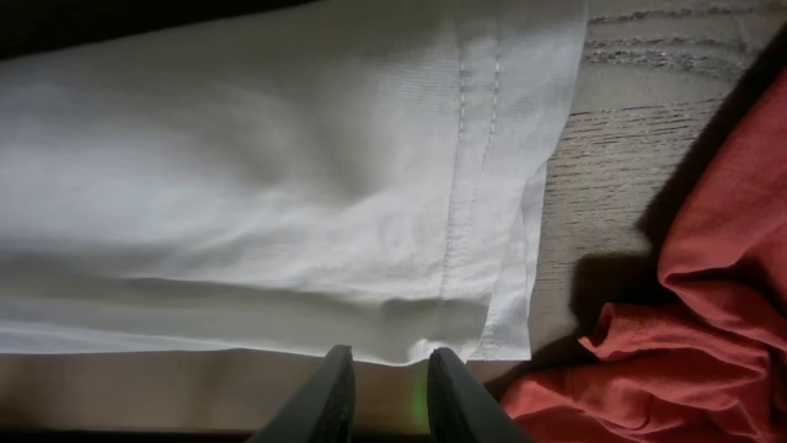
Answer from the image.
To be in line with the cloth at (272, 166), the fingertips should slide 3 cm left.
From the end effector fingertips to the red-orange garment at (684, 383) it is 14 cm.
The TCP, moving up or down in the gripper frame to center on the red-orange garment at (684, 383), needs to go 5 cm down.
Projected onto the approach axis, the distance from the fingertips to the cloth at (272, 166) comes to 4 cm.
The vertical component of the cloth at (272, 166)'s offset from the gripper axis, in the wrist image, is 4 cm up.
